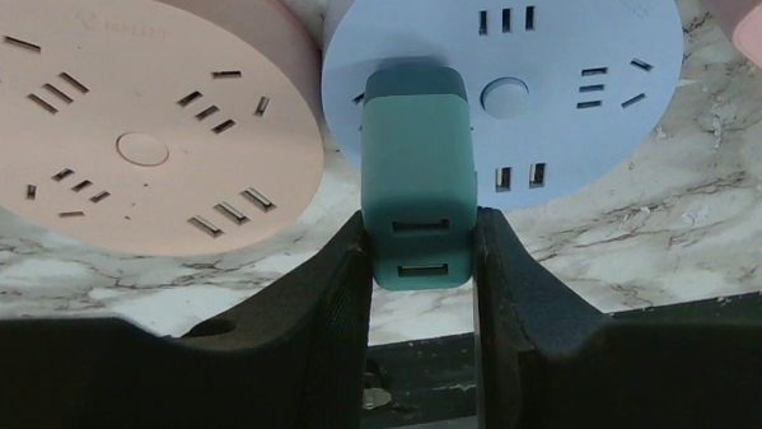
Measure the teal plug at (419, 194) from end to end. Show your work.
True size ≈ 5.8 cm
Opposite edges: (419, 64), (419, 289)
Apparent size = 289 - 64 = 225 px
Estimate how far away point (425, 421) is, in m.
0.416
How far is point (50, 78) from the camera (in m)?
0.143
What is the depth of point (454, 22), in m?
0.145
